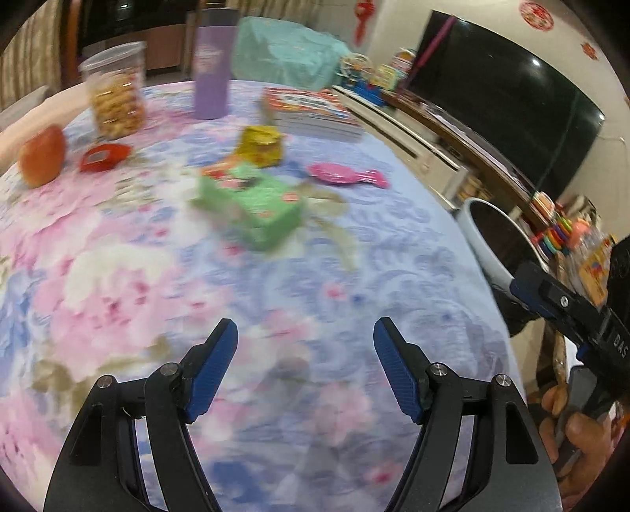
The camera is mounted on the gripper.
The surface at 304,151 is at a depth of 0.309 m.
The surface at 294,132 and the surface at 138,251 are 0.282 m apart.
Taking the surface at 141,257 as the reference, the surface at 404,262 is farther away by 0.057 m.
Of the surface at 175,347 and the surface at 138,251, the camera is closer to the surface at 175,347.
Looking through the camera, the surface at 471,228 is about 0.256 m away.
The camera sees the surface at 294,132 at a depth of 0.337 m.
